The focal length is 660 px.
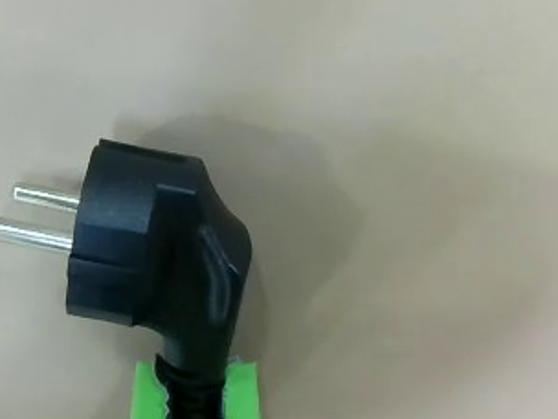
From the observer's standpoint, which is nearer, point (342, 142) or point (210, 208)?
point (210, 208)

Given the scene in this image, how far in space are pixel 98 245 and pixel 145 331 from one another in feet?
0.172

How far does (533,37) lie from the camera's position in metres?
0.143

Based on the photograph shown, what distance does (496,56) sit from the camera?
14.4 cm

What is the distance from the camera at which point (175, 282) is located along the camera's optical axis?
0.384 ft

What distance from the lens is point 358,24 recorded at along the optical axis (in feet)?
0.459

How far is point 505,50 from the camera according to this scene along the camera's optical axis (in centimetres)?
14.3

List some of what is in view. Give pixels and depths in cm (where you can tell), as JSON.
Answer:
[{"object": "brown worktop", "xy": [459, 41], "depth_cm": 14.2}, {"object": "cable", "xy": [200, 318]}]

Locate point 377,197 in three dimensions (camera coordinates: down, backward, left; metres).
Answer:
(-0.003, -0.151, -0.023)

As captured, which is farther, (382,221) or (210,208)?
(382,221)

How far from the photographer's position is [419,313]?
161 millimetres

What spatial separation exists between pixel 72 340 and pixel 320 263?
0.064 meters

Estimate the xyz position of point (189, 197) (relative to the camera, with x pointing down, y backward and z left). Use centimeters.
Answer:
(-0.2, -11.3, 1.5)

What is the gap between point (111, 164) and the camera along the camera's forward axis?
113 millimetres

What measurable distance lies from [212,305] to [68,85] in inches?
2.36

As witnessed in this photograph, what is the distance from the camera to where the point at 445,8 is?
140 mm

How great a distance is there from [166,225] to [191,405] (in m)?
0.041

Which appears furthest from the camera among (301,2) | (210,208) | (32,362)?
(32,362)
